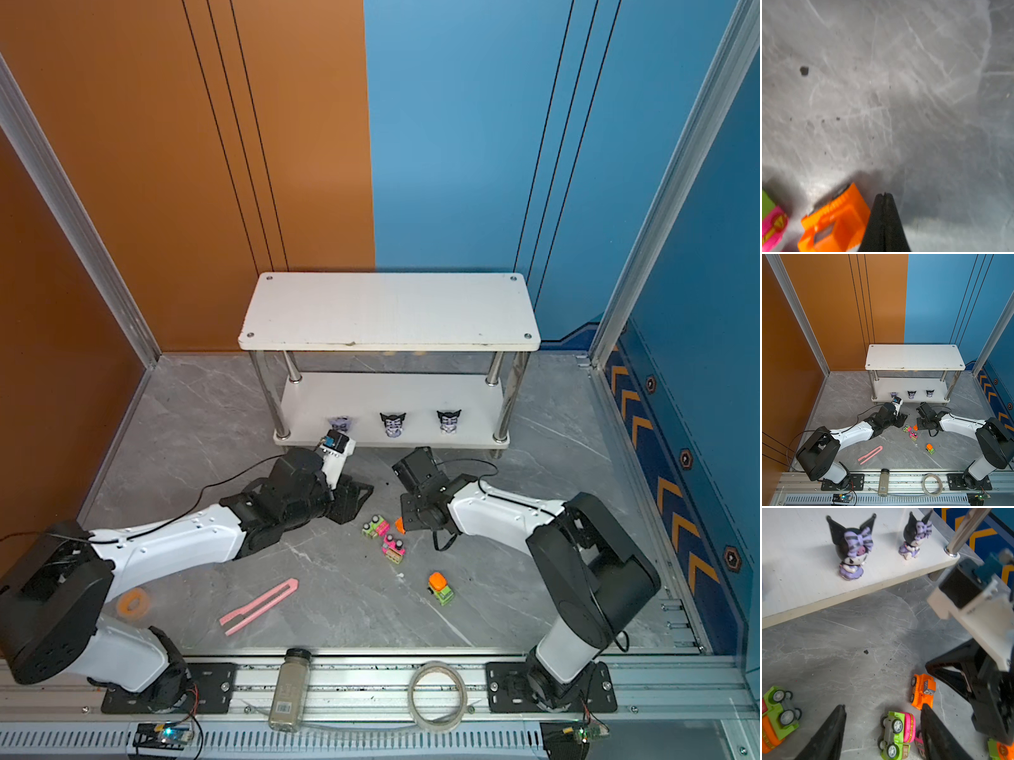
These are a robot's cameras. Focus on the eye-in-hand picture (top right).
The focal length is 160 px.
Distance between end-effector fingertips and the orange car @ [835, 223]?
roughly 28mm
